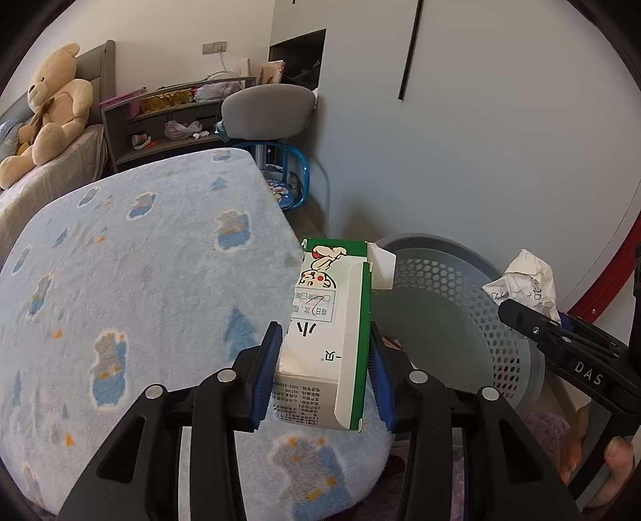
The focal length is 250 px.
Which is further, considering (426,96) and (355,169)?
(355,169)

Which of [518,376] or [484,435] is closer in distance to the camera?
[484,435]

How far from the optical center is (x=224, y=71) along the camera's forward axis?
43.38 inches

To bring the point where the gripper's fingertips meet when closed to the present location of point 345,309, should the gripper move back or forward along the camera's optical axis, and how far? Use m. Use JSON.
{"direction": "back", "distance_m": 0.025}

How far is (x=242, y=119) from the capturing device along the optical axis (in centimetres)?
72.4

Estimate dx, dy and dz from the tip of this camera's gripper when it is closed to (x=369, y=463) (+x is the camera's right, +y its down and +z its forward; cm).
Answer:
(3.6, 10.9, 1.3)

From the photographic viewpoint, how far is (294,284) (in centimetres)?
25.8

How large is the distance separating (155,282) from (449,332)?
433mm

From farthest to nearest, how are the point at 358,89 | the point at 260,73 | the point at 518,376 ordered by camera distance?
the point at 260,73 > the point at 358,89 > the point at 518,376

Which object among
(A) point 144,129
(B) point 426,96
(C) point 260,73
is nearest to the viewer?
(B) point 426,96

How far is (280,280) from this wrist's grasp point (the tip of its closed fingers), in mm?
139

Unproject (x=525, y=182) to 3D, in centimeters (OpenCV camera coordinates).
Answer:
(31.3, -14.1, 26.4)

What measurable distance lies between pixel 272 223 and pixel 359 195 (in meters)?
0.471

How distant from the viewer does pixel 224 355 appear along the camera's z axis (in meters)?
0.194

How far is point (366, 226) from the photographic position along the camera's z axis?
0.730 m

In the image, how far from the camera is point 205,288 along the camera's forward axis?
23.9 cm

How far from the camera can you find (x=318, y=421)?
3.48 inches

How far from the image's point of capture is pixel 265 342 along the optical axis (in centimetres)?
9.7

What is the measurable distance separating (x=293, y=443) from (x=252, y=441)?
1.23 inches

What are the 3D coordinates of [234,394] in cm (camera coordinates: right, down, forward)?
(-2.9, 4.0, 7.0)

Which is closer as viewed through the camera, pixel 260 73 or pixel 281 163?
pixel 281 163

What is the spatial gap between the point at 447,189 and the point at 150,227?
20.68 inches

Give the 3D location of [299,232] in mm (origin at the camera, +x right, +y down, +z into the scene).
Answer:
(-96, -177, 1039)

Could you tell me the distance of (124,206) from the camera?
328mm

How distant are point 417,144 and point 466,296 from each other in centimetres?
34.0

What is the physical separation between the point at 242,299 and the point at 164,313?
0.281 feet

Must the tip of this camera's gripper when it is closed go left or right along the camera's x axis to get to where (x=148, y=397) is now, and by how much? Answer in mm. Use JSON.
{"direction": "left", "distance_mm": 58}
